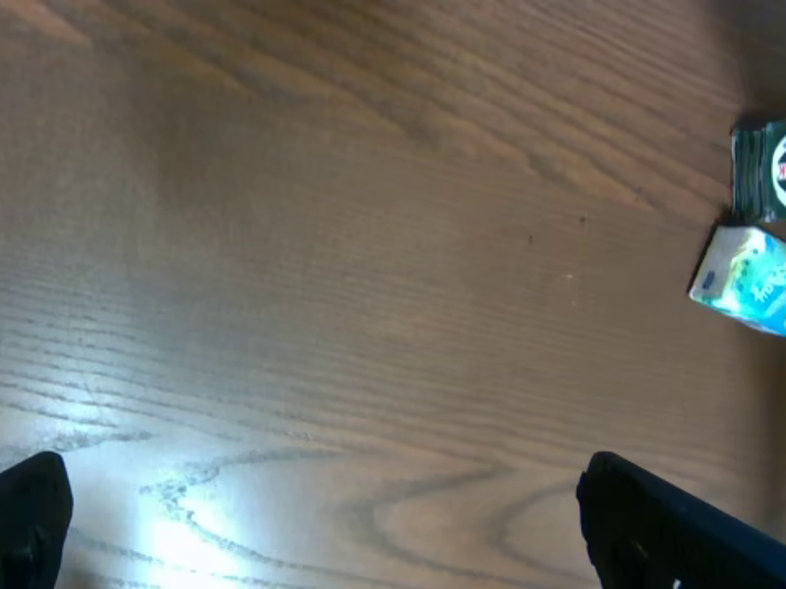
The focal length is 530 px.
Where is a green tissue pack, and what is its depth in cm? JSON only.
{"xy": [758, 277], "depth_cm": 34.7}
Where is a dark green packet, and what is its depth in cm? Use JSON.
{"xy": [783, 152], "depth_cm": 33.9}
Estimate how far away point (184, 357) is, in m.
0.277
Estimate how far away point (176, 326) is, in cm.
27.3
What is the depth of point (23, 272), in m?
0.251
